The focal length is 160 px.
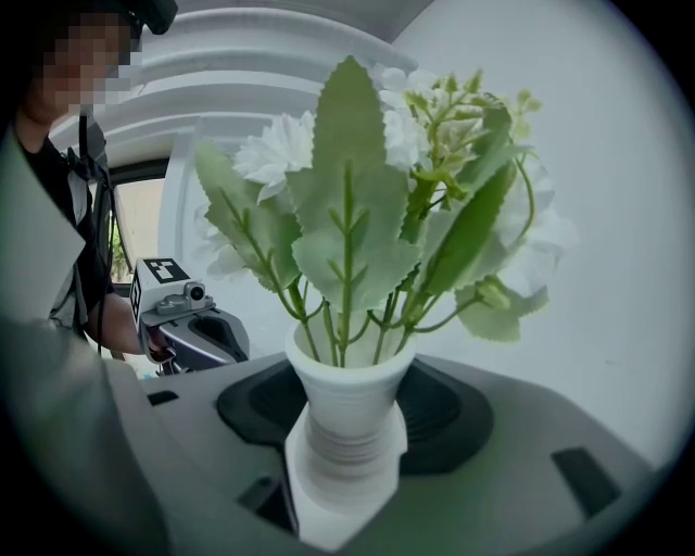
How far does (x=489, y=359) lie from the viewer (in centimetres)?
27.1

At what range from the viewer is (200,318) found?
0.512 feet

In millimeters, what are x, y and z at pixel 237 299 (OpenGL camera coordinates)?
(-582, -123, -742)

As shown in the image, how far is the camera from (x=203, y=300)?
17.1cm

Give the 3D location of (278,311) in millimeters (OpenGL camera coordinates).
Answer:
(-388, -194, -833)

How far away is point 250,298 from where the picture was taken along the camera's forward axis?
0.77 meters

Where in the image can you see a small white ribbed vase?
[345,429]

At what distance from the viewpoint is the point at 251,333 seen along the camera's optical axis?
75.3 centimetres

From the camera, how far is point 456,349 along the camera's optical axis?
0.35 metres

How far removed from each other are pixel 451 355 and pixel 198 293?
532 millimetres

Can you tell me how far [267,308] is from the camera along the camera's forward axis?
0.81 m

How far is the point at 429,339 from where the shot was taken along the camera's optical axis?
42.2 centimetres
